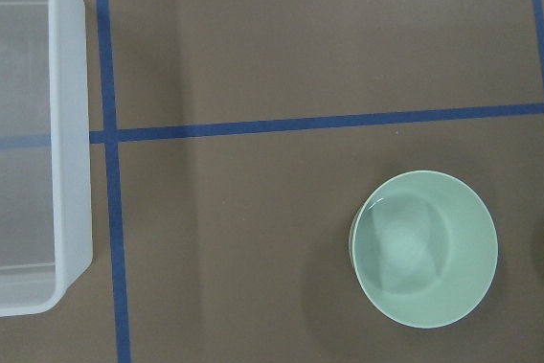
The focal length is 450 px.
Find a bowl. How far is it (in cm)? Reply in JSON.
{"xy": [424, 243], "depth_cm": 38.5}
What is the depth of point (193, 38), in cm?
37.1
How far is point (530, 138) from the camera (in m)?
0.411
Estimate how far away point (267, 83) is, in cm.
37.8
